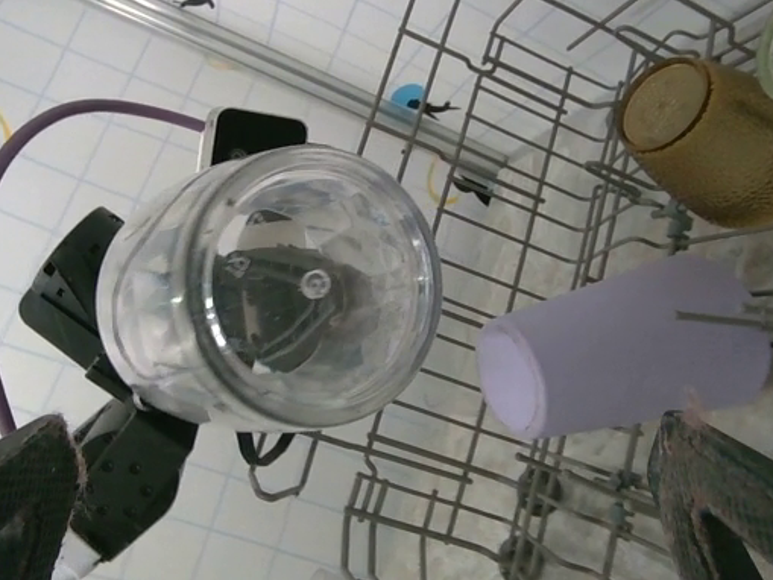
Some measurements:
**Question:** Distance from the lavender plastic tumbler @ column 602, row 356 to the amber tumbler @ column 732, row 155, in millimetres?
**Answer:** Somewhere around 110 mm.

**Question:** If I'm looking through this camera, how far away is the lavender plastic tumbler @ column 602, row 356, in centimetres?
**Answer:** The depth is 27.6 cm.

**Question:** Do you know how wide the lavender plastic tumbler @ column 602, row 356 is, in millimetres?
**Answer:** That'd be about 70 mm.

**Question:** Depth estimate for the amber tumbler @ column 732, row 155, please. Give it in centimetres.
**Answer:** 27.0 cm from the camera.

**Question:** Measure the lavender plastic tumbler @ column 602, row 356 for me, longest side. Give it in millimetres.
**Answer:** About 127 mm.

